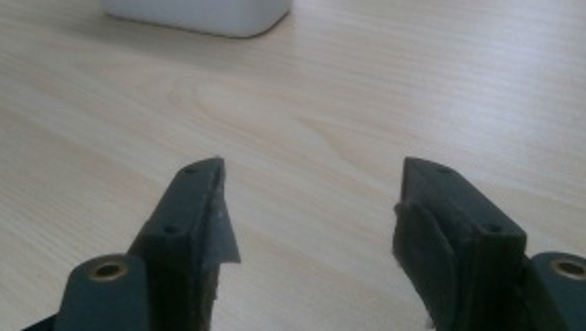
Operator: Verify: pixel 367,77 has smaller depth from the camera than pixel 163,307. True or false?
Robot: False.
Operator: What's the distance to pixel 527,120 from the camera position?
Robot: About 210 millimetres.
Operator: Measure the straight-line distance from pixel 163,307 to pixel 527,120.
Robot: About 194 millimetres.
Operator: Say which is more distant from the camera: pixel 492,258 or pixel 46,46.
Robot: Pixel 46,46.
Operator: What's the range from the camera to pixel 531,19?
Robot: About 276 millimetres.
Operator: Check whether the distance from the camera to pixel 447,153 is below 270 millimetres. True or false?
Robot: True.
Operator: Could you work out the distance between pixel 367,77 and pixel 492,258?
Robot: About 183 millimetres.
Operator: How far is pixel 447,153 located from pixel 531,19?
Robot: About 138 millimetres.
